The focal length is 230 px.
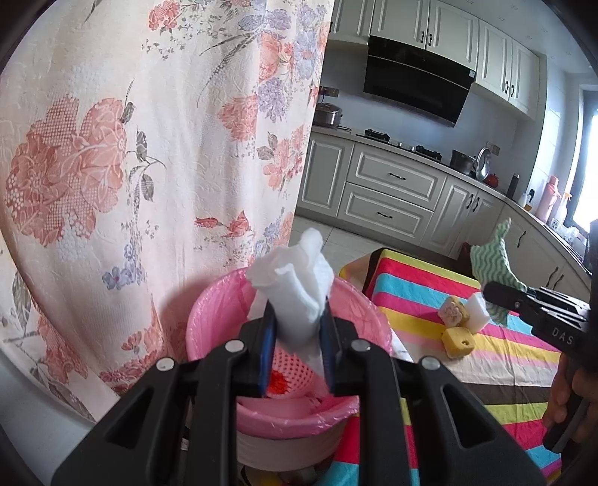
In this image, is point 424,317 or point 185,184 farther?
point 424,317

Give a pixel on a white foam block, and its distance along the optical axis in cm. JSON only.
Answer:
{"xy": [479, 309], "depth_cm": 33.4}

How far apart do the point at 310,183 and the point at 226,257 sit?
5.218ft

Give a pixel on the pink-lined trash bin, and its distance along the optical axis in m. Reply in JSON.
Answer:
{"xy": [209, 314], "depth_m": 0.285}

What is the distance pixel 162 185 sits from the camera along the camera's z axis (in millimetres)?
213

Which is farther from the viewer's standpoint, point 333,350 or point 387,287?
point 387,287

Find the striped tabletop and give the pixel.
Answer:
(505, 359)

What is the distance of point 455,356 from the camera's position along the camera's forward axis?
0.975ft

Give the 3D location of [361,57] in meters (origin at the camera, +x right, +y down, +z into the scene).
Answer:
(0.602, -1.772, 1.568)

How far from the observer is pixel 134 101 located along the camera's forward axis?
0.126 meters

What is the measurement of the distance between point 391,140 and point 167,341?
2.056 meters

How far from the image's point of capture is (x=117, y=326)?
0.143 metres

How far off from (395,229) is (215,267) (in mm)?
1698

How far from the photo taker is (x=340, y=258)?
1.611m

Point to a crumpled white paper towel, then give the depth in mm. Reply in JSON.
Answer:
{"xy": [295, 288], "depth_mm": 98}

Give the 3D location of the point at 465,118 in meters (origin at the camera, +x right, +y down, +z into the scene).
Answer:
(1.586, -1.197, 1.480)

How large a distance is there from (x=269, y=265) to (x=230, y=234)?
0.797ft

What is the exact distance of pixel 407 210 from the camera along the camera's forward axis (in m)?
1.649

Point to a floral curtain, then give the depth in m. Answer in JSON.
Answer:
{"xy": [150, 157], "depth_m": 0.183}

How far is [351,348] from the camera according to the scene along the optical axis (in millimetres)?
74

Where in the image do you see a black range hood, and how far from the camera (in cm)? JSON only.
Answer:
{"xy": [415, 86], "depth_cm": 141.7}

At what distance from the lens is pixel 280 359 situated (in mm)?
293

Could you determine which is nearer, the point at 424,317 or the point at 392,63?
the point at 424,317
